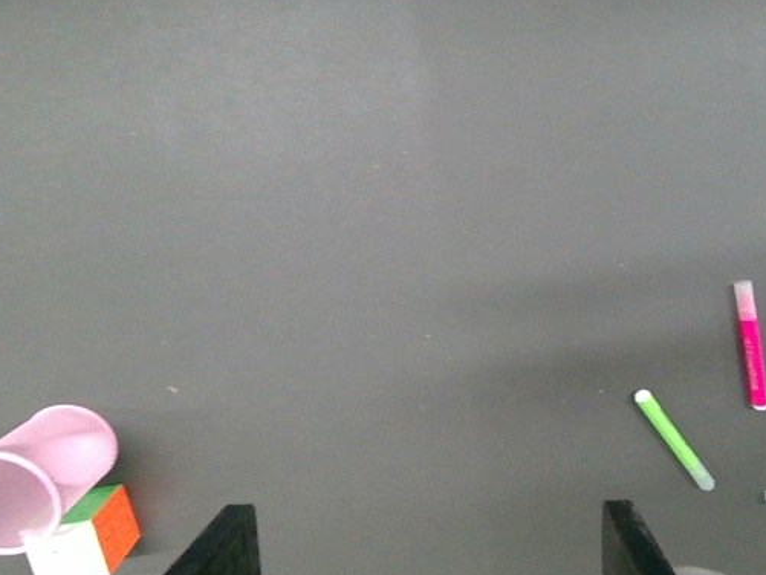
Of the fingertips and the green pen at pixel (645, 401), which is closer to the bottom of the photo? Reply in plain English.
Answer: The fingertips are closer to the bottom edge than the green pen at pixel (645, 401).
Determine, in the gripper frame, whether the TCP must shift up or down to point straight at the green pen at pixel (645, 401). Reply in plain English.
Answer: To aim directly at the green pen at pixel (645, 401), the end effector must shift, in its own frame, down.
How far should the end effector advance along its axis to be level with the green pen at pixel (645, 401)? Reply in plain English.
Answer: The fingertips would draw even with the green pen after a forward move of 401 mm.
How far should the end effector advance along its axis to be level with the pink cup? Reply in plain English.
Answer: The fingertips would draw even with the pink cup after a forward move of 291 mm.
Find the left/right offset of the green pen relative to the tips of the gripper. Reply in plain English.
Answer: The TCP must translate sideways to align with the green pen, by 179 mm to the right.
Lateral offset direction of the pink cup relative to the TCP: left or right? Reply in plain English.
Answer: The pink cup lies to the gripper's left.
